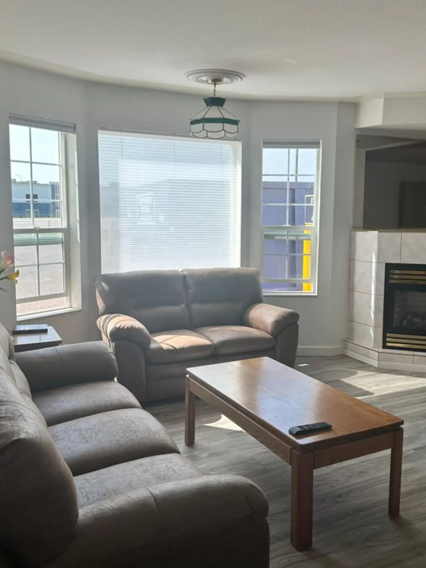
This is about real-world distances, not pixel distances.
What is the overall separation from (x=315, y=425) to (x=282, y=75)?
9.23ft

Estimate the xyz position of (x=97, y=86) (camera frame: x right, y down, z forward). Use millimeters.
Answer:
(-1003, -1715, 4569)

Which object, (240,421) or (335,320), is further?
(335,320)

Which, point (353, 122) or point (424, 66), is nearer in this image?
point (424, 66)

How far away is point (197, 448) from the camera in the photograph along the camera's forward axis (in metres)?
3.24

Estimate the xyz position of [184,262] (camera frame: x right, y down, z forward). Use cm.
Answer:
(-28, -21, 521)

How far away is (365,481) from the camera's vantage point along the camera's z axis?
284cm

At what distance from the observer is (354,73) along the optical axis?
3.96 meters

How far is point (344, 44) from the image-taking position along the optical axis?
3.24 meters

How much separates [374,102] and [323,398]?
325cm

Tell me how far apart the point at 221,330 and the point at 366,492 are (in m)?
1.97

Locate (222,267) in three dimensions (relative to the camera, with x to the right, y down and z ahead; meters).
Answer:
(0.10, -0.16, 5.11)

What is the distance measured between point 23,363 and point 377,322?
3.34 metres

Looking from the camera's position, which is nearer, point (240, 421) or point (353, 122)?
point (240, 421)

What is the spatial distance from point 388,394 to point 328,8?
2.88m

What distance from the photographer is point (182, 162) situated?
5.07 meters

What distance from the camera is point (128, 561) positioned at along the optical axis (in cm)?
147

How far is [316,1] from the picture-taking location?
254 cm

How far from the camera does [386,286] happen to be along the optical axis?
4978 mm

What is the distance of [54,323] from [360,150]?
3.39 meters

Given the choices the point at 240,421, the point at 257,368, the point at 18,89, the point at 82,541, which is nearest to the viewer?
the point at 82,541

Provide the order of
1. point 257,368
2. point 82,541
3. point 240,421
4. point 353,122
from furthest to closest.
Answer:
point 353,122 > point 257,368 > point 240,421 > point 82,541

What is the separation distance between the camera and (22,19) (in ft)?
9.72
